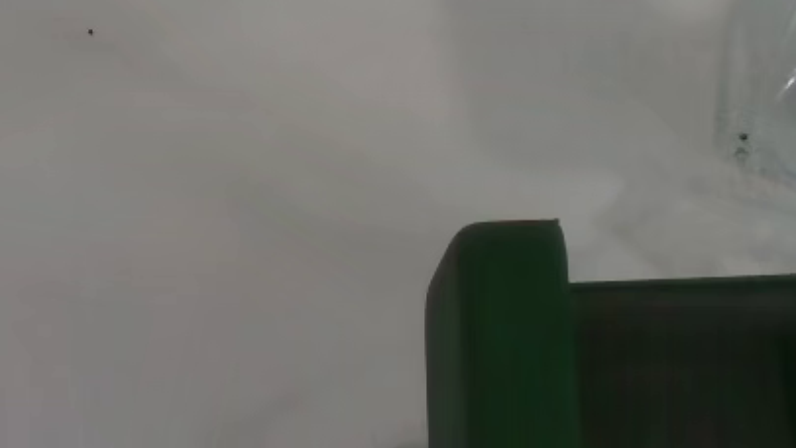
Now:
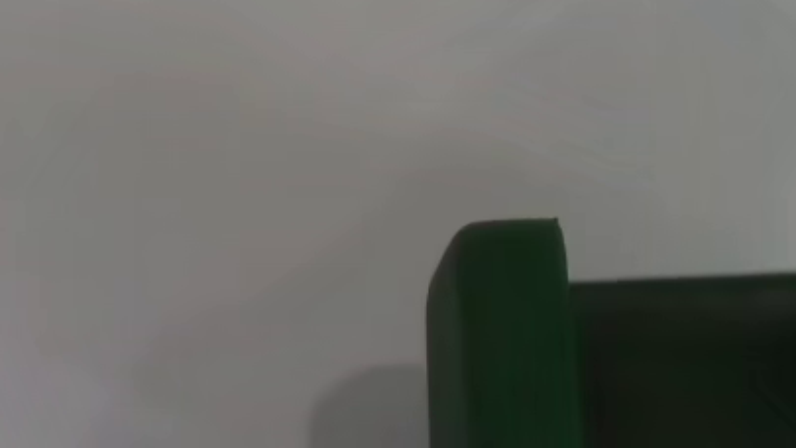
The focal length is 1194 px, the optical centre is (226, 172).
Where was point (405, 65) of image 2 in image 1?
[374, 286]
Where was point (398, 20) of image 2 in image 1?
[373, 245]
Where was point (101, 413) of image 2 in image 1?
out of view
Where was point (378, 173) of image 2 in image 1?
[333, 380]
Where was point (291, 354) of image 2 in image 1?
out of view
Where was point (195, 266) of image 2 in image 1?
[142, 438]
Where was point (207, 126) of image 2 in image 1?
[179, 309]
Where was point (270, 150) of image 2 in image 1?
[235, 341]
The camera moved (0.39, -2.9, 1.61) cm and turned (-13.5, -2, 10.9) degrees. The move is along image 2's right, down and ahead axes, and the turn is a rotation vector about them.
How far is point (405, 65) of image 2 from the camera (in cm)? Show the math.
Match in image 1: (374, 286)
Lens distortion: small
Without the rotation = (374, 286) rotated by (13.5, 2, -10.9) degrees = (410, -30)
Shift in y = -30 - 65 = -95 px
Pixels from centre = -30 - 172 = -202 px
Depth = (focal length · move down - pixels from centre · move ahead) / shift = (1194 · (-2.9) - (-202) · 1.61) / (-95) = (-3462.6 - (-325.22)) / (-95) = -3137.38 / (-95) = 33.0 cm
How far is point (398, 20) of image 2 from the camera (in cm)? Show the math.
Match in image 1: (373, 245)
Lens distortion: small
Without the rotation = (373, 245) rotated by (13.5, 2, -10.9) degrees = (402, -71)
Shift in y = -71 - 20 = -91 px
Pixels from centre = -71 - 172 = -243 px
Depth = (focal length · move down - pixels from centre · move ahead) / shift = (1194 · (-2.9) - (-243) · 1.61) / (-91) = (-3462.6 - (-391.23)) / (-91) = -3071.37 / (-91) = 33.8 cm
